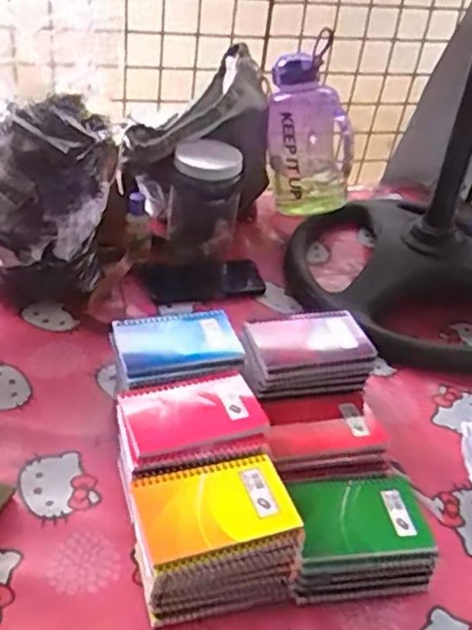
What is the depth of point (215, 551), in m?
0.567
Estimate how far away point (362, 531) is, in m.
0.629
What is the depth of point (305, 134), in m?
1.071
